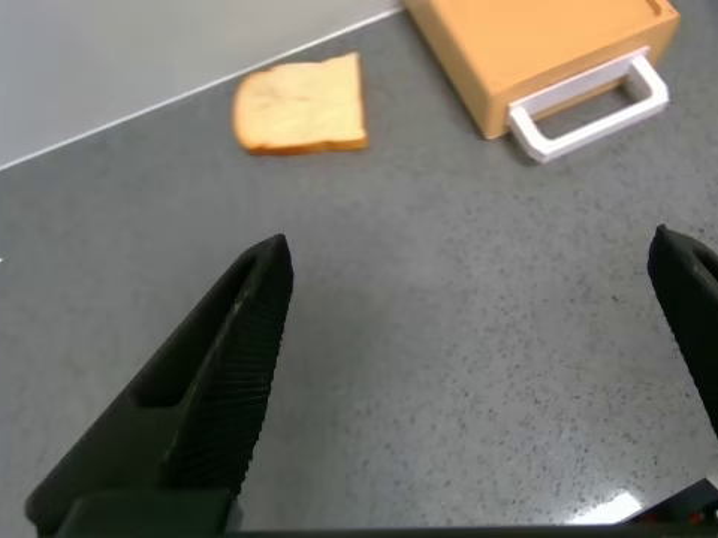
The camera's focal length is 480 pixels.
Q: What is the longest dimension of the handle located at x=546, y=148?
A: 15.1cm.
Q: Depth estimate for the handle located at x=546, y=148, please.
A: 43.6cm.
